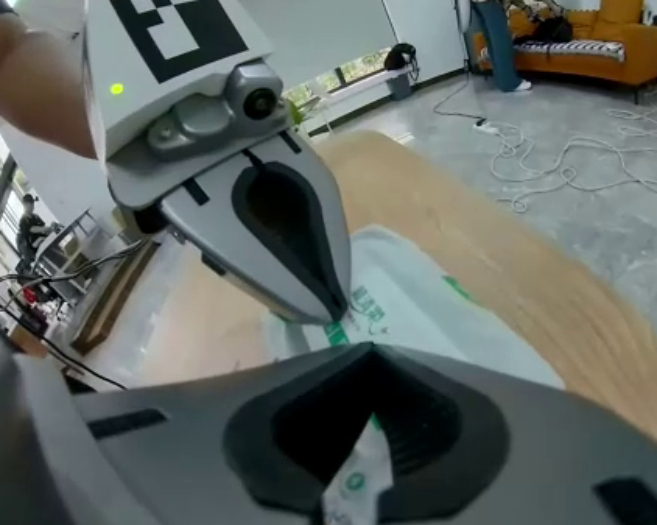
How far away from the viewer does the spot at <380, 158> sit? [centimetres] 39.4 centimetres.
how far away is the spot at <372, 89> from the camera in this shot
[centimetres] 256.1 centimetres.
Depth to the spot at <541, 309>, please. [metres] 0.116 metres from the camera.
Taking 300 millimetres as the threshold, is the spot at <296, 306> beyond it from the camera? no
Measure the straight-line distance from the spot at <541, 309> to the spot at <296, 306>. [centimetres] They're about 15.3 centimetres apart.
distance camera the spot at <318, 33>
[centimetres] Its depth is about 214.4 centimetres.
